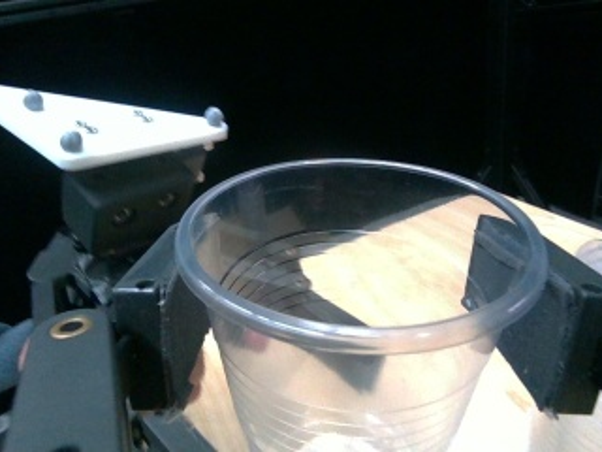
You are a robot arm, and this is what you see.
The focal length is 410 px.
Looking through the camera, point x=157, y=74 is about 0.808 metres away.
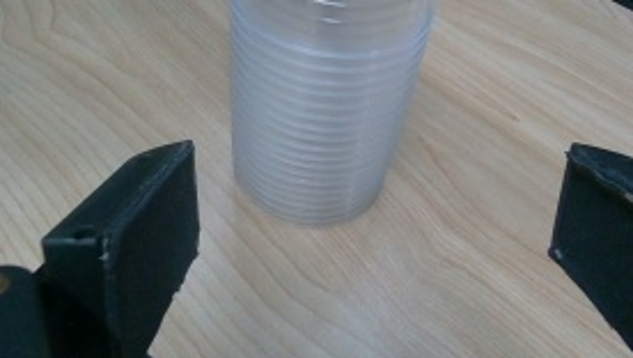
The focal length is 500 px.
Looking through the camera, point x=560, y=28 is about 0.345 metres away.
